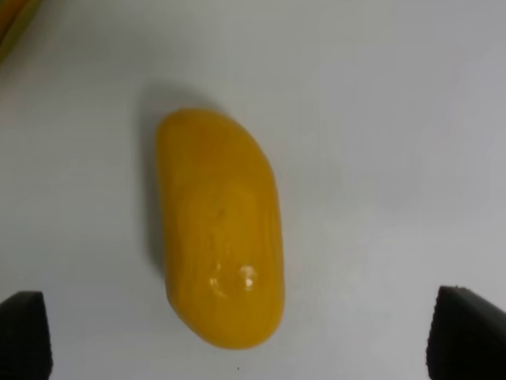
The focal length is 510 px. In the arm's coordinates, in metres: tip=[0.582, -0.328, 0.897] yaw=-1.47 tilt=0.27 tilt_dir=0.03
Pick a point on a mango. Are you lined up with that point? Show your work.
Mango: pixel (224, 268)
Spot straight below the gripper: (235, 235)
Error right in the image ≈ -0.006 m
Error up in the image ≈ -0.016 m
Image right, in the arm's axes = (cos(yaw), sin(yaw)) = (cos(-1.47), sin(-1.47)) = (0.101, -0.995)
Image up, in the arm's axes = (-sin(yaw), cos(yaw)) = (0.995, 0.101)
Move = error right × image right + error up × image up = -0.006 × (0.101, -0.995) + (-0.016) × (0.995, 0.101) = (-0.017, 0.004) m
New position = tip + move = (0.582, -0.328) + (-0.017, 0.004) = (0.565, -0.324) m
Distance to move = √((-0.017)² + 0.004²) = 0.017 m
Lined up (within 0.02 m)? 0.017 < 0.02, so yes
